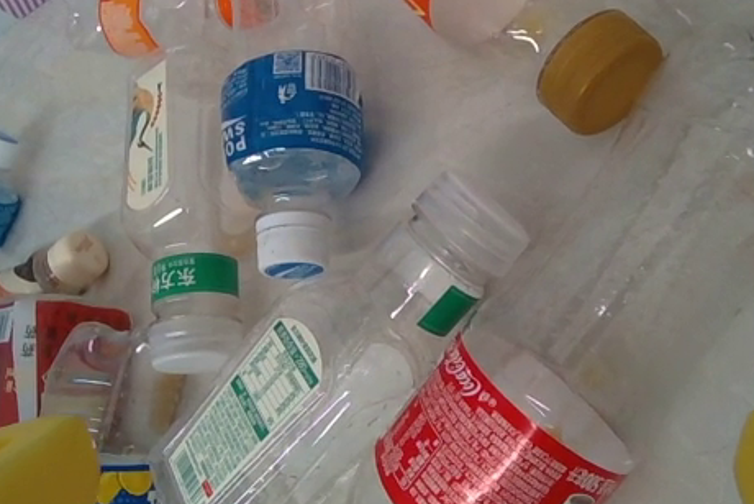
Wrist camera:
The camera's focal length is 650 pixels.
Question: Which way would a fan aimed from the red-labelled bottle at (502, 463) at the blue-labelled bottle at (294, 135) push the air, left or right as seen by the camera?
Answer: left

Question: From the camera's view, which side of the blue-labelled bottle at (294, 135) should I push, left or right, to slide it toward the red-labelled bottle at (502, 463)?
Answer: left

